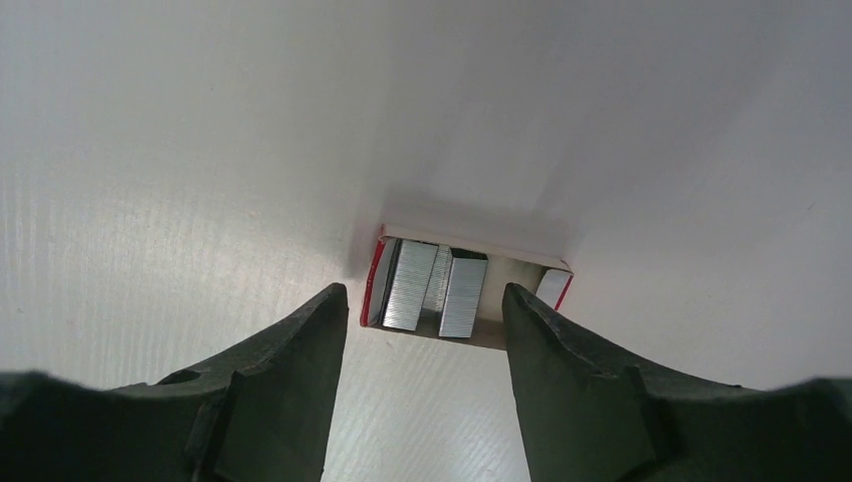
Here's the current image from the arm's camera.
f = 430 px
To be in line with the small box @ x=439, y=275, the fingertips should slide 0.5 centimeters right.
Counting only the direction the gripper points, the small box @ x=439, y=275 is ahead of the jaw tips by 0.9 centimeters.
